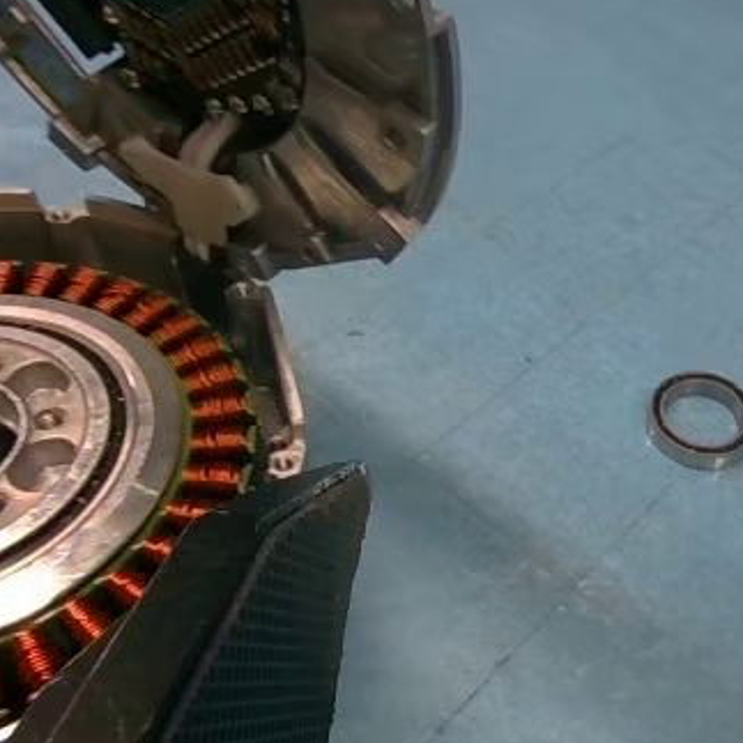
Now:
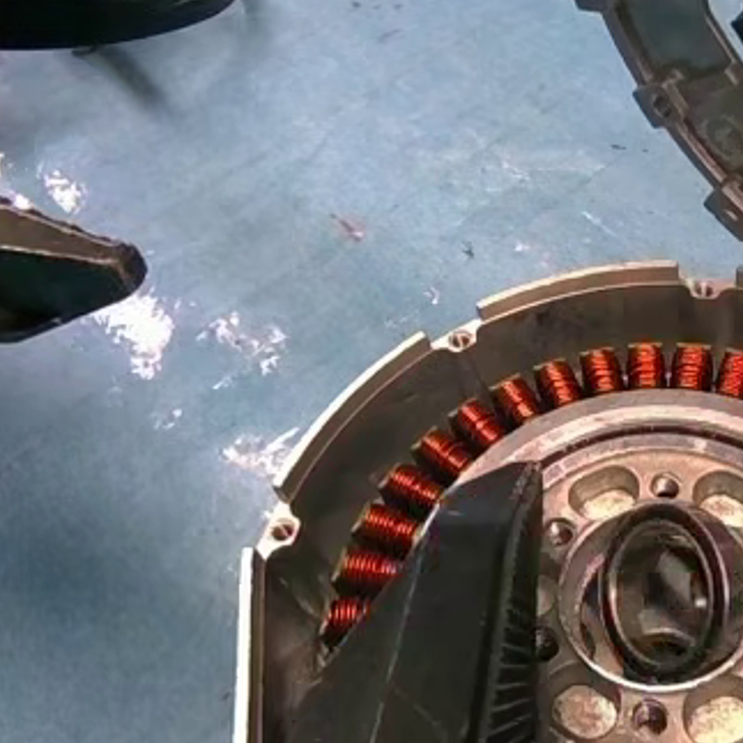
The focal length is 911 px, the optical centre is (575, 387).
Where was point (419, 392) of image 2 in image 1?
out of view
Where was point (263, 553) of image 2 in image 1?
out of view
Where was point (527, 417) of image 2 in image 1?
out of view
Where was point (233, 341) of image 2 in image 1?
out of view
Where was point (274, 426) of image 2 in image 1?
out of view
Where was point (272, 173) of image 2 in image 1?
out of view
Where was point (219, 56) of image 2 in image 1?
out of view
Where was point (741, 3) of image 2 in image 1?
out of view
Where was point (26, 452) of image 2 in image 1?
out of view
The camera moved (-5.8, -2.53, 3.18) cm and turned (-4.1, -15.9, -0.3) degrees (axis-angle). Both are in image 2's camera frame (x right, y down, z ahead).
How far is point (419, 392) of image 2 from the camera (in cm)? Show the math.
In image 1: out of view, so can't triangulate
Depth ≈ 12.3 cm
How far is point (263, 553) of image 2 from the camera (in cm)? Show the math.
In image 1: out of view, so can't triangulate
Depth ≈ 10.6 cm
